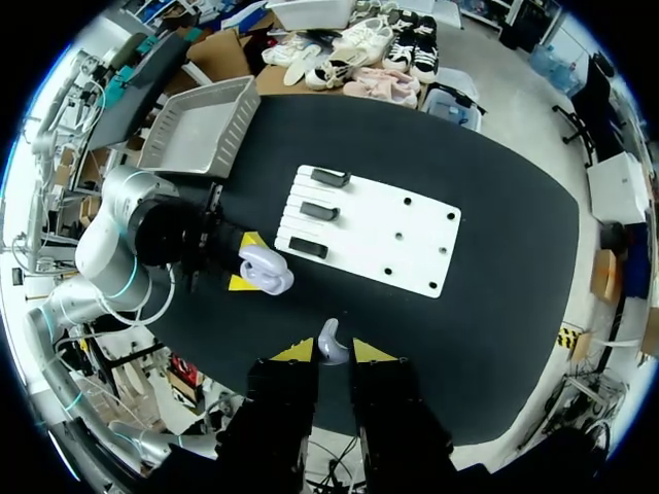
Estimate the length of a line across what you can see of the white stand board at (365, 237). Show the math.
Actual size ≈ 15.8 cm
Endpoints: (355, 273), (382, 184)
Size in the image = √((382 - 355)² + (273 - 184)²) = 93 px
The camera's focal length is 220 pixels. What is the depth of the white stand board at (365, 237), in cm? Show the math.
Depth = focal length × actual size / size in the image = 220 × 15.8 / 93 = 37.4 cm
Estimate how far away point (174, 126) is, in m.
0.434
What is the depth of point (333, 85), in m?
0.599
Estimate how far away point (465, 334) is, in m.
0.330
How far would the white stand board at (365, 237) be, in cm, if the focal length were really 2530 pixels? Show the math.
Depth = focal length × actual size / size in the image = 2530 × 15.8 / 93 = 429.8 cm
